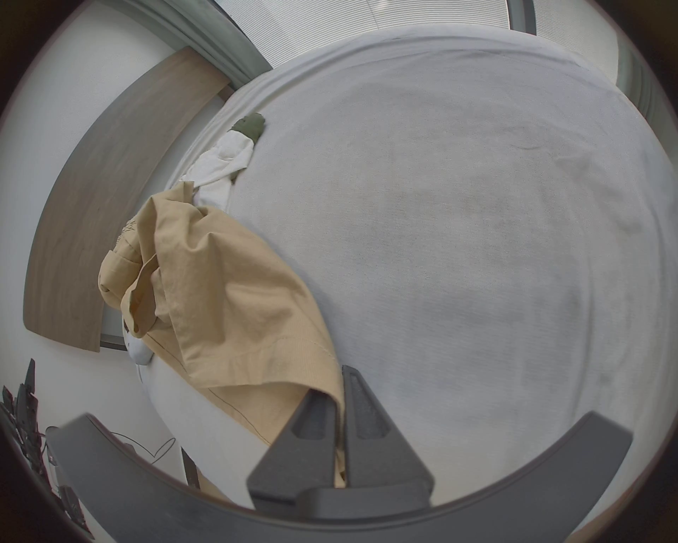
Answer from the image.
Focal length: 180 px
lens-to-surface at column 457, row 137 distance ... 12.4 cm
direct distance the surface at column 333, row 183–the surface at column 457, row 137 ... 12.6 cm
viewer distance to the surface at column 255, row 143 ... 27.0 cm
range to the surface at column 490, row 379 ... 7.7 cm
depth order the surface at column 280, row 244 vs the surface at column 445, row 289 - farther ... the surface at column 280, row 244
